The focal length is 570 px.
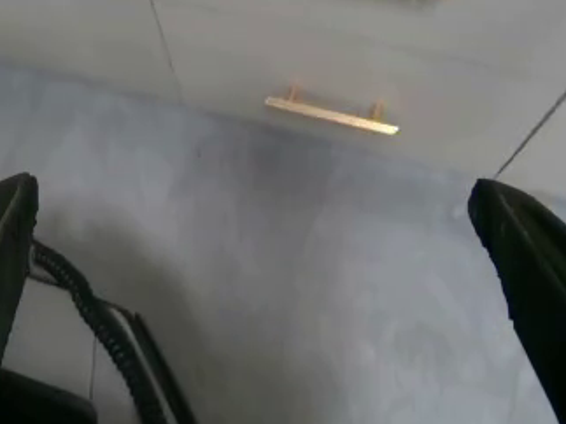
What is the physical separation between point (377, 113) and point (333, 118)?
51 millimetres

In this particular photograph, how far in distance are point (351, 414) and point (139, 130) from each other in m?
0.48

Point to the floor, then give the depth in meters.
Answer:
(237, 296), 0.763 meters

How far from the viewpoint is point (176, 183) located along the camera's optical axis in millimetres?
797

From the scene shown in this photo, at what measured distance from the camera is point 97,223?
78.0 cm

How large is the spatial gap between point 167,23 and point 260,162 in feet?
0.82

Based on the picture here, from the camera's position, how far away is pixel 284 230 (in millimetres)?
785

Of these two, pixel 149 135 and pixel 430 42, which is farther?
pixel 149 135

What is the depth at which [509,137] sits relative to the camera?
700 mm

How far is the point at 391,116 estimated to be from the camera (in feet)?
2.34

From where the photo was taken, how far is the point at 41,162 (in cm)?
81.5

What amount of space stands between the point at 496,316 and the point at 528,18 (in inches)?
15.36

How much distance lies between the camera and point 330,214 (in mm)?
798

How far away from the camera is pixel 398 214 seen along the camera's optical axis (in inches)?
31.43

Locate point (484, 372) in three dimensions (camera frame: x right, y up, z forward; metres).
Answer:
(0.245, -0.198, 0.743)

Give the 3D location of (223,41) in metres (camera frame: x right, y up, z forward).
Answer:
(-0.069, 0.193, 0.643)
